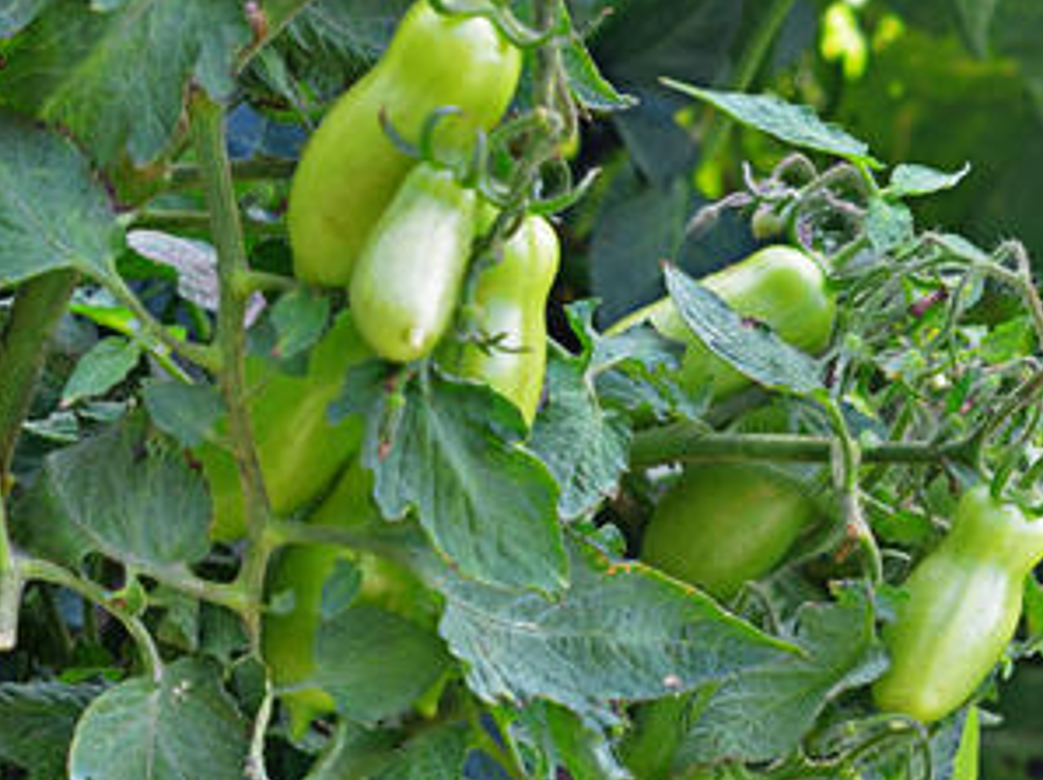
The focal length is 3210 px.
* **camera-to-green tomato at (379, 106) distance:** 0.79m
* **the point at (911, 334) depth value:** 1.00m
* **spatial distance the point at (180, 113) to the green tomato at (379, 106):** 0.06m
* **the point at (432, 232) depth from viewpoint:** 0.78m
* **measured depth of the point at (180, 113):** 0.83m
